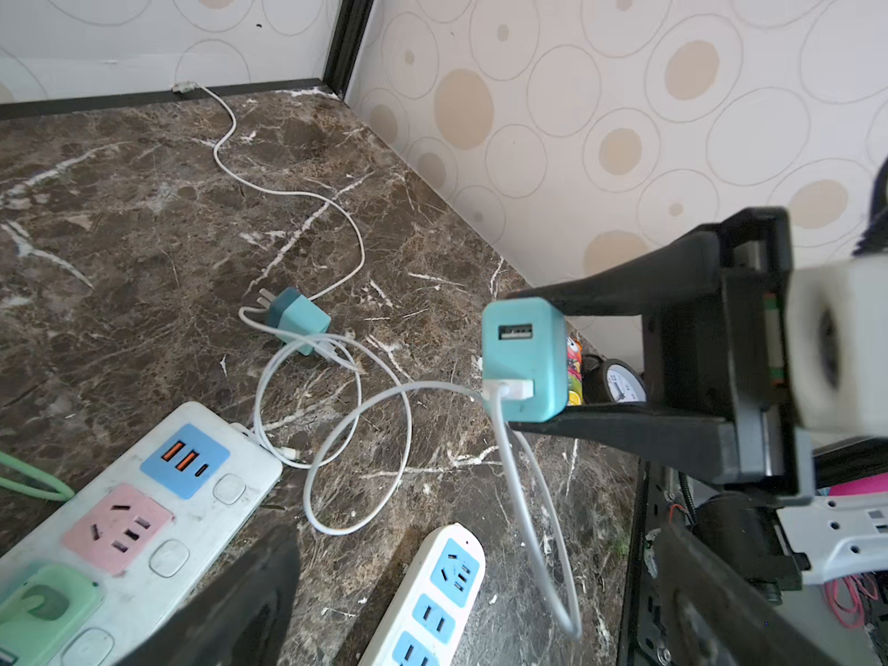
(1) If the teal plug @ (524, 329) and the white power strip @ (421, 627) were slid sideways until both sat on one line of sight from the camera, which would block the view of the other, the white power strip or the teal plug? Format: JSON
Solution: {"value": "the teal plug"}
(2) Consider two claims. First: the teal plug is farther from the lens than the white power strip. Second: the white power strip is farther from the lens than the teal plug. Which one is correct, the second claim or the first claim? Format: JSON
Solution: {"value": "the second claim"}
